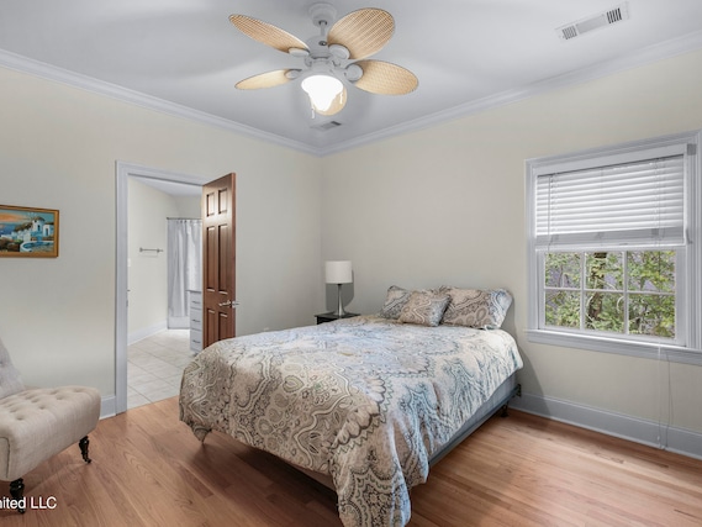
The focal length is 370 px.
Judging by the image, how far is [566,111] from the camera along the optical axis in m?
3.05

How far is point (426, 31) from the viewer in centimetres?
240

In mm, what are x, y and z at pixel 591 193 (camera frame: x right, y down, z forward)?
(1890, -553, 2983)

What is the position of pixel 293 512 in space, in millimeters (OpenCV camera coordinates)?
(-302, 1289, 1924)

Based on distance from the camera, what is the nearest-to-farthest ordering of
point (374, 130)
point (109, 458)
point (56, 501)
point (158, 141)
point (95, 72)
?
1. point (56, 501)
2. point (109, 458)
3. point (95, 72)
4. point (158, 141)
5. point (374, 130)

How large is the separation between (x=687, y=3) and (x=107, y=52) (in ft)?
12.1

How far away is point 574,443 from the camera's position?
8.90 ft

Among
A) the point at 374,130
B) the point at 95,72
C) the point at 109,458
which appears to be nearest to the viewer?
the point at 109,458

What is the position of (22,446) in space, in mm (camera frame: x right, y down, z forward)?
(-1641, 912, 1829)

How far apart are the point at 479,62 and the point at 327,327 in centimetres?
235

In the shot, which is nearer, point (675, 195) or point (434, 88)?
point (675, 195)

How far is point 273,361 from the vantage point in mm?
2113

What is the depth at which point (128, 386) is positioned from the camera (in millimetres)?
3830

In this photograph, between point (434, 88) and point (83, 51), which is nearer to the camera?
point (83, 51)

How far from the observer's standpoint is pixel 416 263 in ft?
13.1

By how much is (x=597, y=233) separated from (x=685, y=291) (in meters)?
0.66

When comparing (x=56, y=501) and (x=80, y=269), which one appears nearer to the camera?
(x=56, y=501)

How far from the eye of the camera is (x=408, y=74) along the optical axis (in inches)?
87.2

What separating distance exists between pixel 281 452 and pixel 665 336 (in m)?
2.78

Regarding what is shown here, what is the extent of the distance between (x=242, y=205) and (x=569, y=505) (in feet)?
12.1

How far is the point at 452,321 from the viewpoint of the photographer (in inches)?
126

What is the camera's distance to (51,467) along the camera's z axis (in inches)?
90.8

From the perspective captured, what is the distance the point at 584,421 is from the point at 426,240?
6.70 ft
